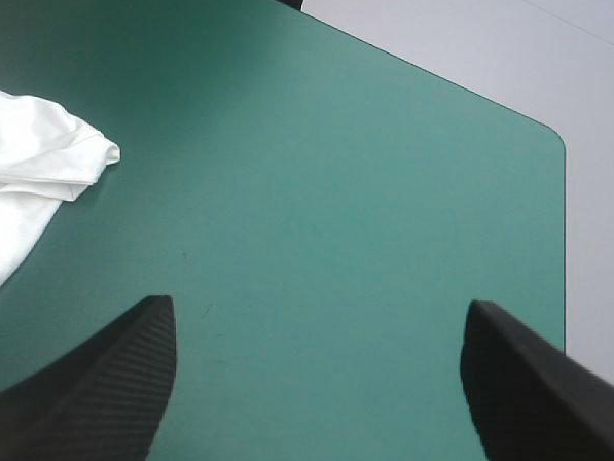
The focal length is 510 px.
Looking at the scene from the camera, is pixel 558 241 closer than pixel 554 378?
No

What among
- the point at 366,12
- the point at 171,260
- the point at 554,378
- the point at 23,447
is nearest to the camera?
the point at 23,447

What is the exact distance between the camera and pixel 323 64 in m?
0.610

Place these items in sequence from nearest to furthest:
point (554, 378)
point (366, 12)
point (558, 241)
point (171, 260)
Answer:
1. point (554, 378)
2. point (171, 260)
3. point (558, 241)
4. point (366, 12)

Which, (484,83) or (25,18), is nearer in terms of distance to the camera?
(25,18)

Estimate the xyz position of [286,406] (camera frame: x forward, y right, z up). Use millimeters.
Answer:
(438, -17, -147)

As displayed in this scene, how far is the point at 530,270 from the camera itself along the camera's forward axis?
57.9 cm

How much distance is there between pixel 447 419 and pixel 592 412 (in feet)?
1.430

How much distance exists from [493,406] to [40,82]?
1.685 feet

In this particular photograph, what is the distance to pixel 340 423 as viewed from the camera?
1.467ft

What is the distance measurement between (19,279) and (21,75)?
8.02 inches

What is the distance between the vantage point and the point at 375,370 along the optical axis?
1.559 feet

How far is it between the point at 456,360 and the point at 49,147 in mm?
424

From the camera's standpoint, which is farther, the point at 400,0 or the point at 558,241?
the point at 400,0

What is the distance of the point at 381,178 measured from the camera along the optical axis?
56.7cm

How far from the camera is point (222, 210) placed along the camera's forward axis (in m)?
0.493

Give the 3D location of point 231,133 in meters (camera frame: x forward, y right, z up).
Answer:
(0.531, -0.079, 0.102)

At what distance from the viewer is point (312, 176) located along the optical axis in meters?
0.540

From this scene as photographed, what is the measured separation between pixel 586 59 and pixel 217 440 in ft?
6.787

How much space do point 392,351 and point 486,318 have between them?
15.51 inches

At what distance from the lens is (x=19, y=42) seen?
0.498 metres

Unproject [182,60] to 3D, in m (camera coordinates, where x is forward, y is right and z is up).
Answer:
(0.550, -0.136, 0.186)

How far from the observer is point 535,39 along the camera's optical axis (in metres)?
1.941
